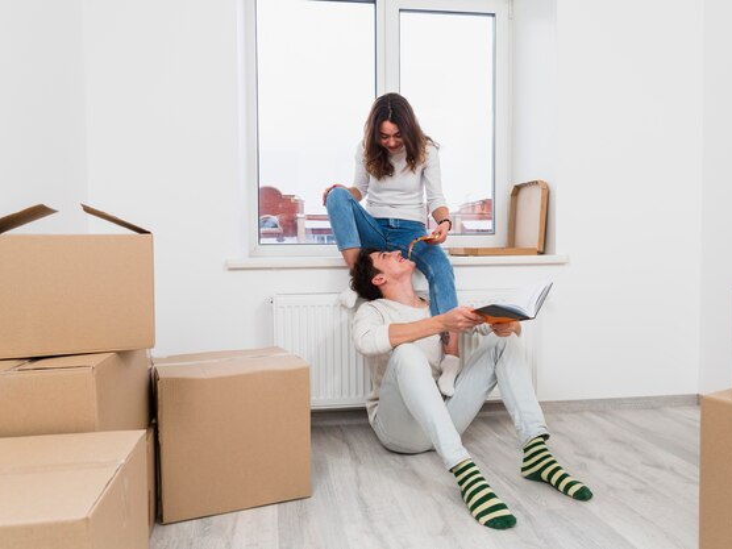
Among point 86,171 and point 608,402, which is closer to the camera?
point 86,171

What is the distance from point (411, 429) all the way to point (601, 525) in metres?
0.63

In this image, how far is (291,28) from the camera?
250 centimetres

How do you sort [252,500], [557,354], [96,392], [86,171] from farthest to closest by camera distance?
[557,354], [86,171], [252,500], [96,392]

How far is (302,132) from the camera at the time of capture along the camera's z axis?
8.32 ft

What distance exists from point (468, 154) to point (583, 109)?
0.52 m

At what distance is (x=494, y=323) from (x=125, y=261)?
40.0 inches

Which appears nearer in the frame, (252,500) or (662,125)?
(252,500)

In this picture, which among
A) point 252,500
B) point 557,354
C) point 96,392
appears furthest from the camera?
point 557,354

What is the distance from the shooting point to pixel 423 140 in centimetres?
215

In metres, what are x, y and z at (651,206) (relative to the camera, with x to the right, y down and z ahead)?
(1.21, -0.29, 2.50)

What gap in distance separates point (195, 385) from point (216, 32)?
4.50 feet

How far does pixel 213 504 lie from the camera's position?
1501mm

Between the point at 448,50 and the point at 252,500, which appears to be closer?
the point at 252,500

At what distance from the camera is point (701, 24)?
2.50m

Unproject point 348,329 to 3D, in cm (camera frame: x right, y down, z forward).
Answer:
(-7, 21, 222)

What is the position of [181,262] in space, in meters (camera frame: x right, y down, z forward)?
(-0.68, -0.04, 2.15)

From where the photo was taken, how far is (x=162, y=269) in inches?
84.3

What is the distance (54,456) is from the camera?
2.82 feet

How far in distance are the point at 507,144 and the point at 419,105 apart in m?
0.45

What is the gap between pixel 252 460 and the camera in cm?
152

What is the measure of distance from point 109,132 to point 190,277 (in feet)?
1.94

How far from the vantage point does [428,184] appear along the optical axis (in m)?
2.24
